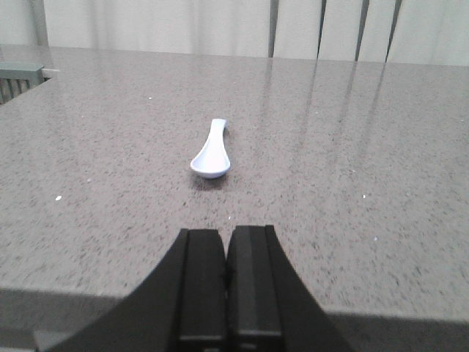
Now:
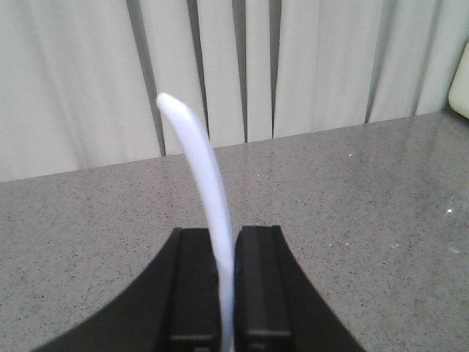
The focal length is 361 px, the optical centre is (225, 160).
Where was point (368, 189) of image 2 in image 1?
out of view
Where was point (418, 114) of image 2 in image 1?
out of view
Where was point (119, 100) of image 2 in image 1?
out of view
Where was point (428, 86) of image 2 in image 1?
out of view
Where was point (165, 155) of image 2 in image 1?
[271, 57]
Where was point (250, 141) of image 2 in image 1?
[360, 60]
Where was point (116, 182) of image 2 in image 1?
[224, 62]
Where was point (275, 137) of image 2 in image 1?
[389, 61]
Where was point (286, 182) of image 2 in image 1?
[396, 83]
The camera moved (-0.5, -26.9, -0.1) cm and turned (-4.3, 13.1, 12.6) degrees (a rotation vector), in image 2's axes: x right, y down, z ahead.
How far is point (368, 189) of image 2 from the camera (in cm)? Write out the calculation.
In image 1: out of view, so can't triangulate
Depth by eye ≈ 64.1 cm
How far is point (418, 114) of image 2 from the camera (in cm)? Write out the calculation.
In image 1: out of view, so can't triangulate
Depth by eye ≈ 86.8 cm
